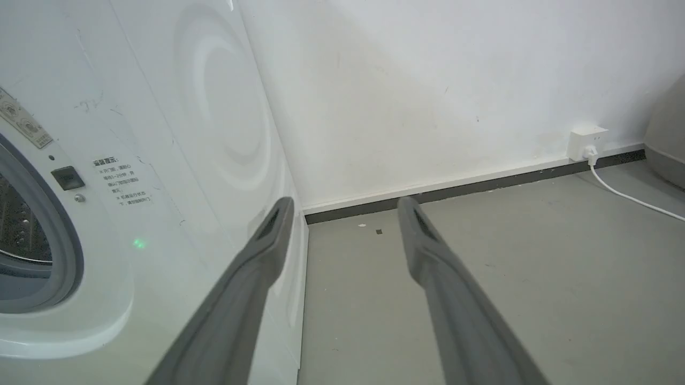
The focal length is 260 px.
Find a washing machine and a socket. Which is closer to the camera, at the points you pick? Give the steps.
Washing machine: pixel (146, 178), depth ≈ 22.4 cm
Socket: pixel (586, 135), depth ≈ 75.2 cm
Compare the depths: 22.4 < 75.2
Answer: washing machine
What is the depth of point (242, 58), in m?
0.523
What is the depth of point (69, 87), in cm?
18.4
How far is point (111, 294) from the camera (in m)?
0.324
